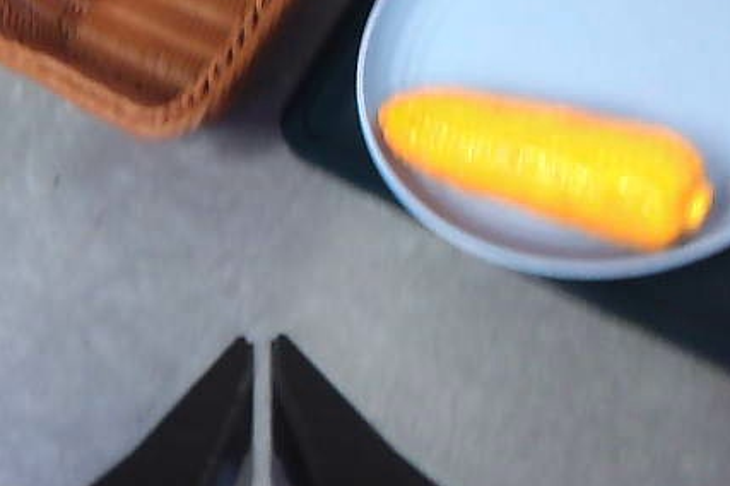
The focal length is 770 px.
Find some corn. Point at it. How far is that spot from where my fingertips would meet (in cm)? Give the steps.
Where the fingertips would meet: at (264, 359), depth ~ 12.3 cm
Corn: at (623, 180), depth ~ 28.7 cm
Ahead = object depth - fingertip depth = 28.7 - 12.3 = 16.4 cm
Right of the fingertips ~ 13.4 cm
Down from the fingertips ~ -2.7 cm
Distance = sqrt(ahead**2 + right**2 + down**2) = sqrt(16.4**2 + 13.4**2 + (-2.7)**2) = 21.3 cm
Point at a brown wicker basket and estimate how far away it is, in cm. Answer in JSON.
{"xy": [151, 52], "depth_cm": 45.3}
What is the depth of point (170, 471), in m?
0.08
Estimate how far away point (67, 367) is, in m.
0.40
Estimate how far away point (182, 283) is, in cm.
39.5
